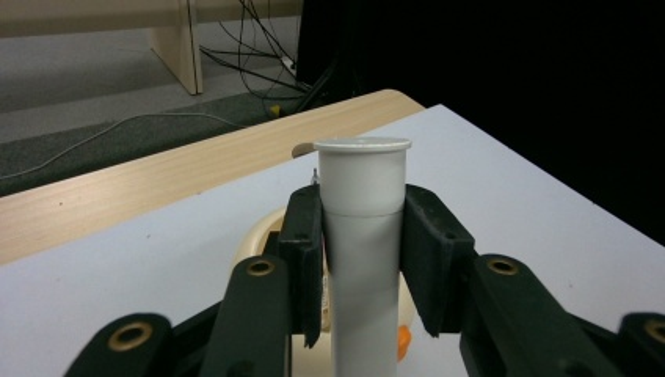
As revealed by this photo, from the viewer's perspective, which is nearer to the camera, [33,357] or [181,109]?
[33,357]

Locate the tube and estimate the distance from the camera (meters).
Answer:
(361, 228), 0.080 meters

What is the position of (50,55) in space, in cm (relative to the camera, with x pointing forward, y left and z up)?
(169.7, 141.4, 66.8)

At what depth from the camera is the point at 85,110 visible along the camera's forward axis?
144.4cm

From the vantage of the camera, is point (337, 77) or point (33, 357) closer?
point (33, 357)

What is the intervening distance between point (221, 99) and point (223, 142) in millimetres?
1391

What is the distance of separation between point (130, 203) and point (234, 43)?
2015mm

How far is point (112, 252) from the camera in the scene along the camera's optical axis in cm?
26.8

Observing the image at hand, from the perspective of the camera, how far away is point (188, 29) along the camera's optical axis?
144.5 centimetres

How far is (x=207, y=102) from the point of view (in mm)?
1654

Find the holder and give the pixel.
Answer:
(256, 244)

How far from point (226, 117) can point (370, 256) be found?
1.640 meters

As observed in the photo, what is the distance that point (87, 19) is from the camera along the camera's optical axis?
1214 mm

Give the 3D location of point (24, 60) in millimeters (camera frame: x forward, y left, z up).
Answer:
(1628, 1481, 616)

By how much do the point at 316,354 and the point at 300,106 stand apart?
1.415m

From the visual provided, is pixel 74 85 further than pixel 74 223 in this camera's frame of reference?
Yes

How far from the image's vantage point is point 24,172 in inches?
45.87

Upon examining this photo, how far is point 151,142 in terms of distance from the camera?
138.8cm

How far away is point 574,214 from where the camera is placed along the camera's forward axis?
0.400 meters
